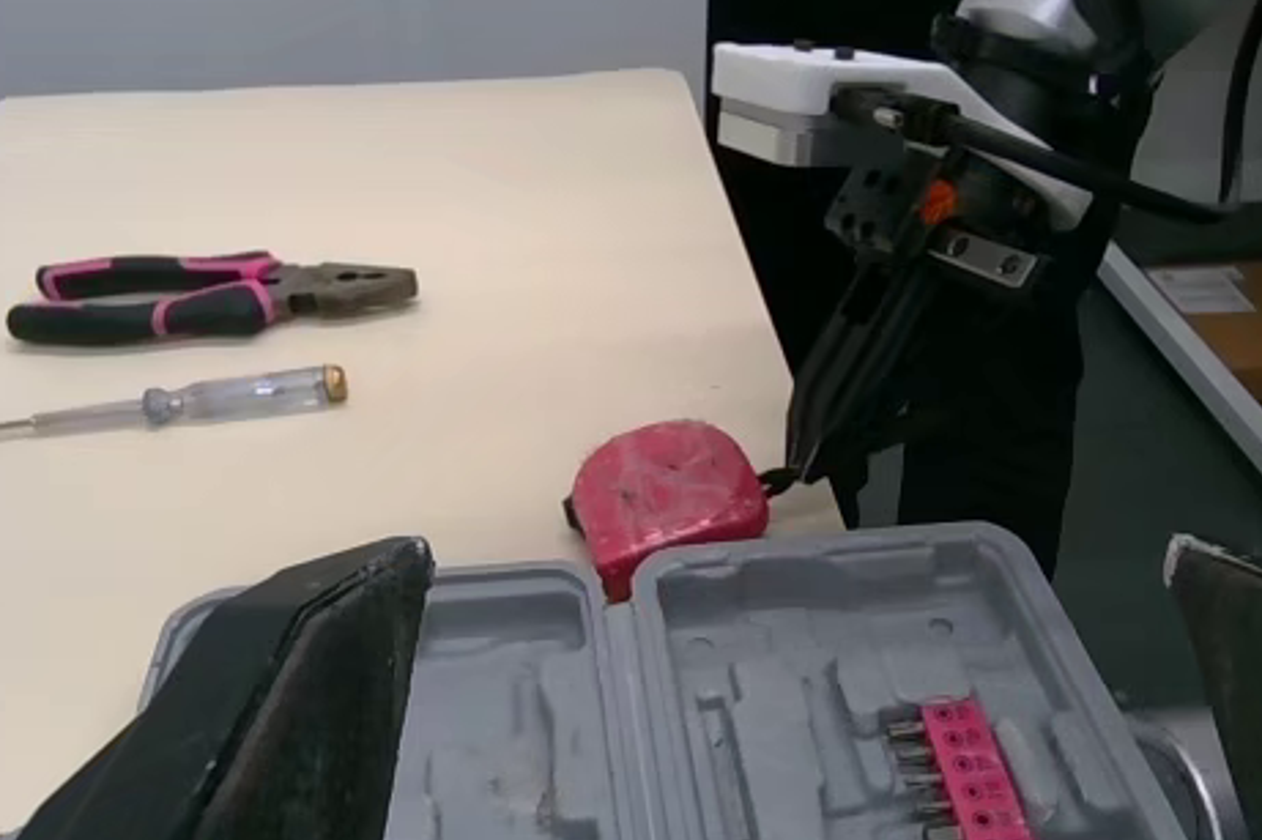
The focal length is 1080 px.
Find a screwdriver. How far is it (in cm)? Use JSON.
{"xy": [297, 389], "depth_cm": 39.2}
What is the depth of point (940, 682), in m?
0.287
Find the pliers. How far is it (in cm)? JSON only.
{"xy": [209, 294], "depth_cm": 42.3}
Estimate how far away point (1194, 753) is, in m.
0.336
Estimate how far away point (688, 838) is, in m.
0.246
